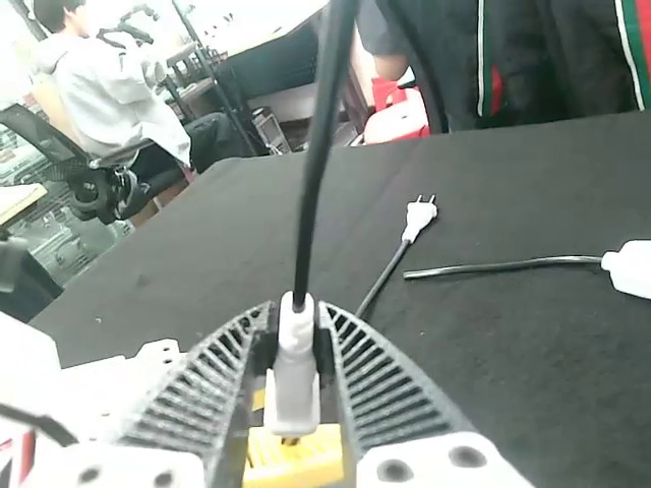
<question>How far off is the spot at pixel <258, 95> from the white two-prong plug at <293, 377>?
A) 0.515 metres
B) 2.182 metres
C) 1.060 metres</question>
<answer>B) 2.182 metres</answer>
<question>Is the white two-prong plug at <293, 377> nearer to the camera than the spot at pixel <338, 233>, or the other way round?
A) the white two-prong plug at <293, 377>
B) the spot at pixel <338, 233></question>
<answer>A) the white two-prong plug at <293, 377></answer>
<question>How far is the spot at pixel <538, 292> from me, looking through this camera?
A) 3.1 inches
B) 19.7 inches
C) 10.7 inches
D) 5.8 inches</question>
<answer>C) 10.7 inches</answer>
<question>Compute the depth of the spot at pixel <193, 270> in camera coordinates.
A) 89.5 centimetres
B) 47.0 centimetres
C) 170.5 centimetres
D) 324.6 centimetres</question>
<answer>B) 47.0 centimetres</answer>
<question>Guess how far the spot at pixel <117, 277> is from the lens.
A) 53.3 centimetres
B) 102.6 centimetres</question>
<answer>A) 53.3 centimetres</answer>
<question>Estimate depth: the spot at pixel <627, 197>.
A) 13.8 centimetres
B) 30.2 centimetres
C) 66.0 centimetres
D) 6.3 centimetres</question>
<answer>B) 30.2 centimetres</answer>
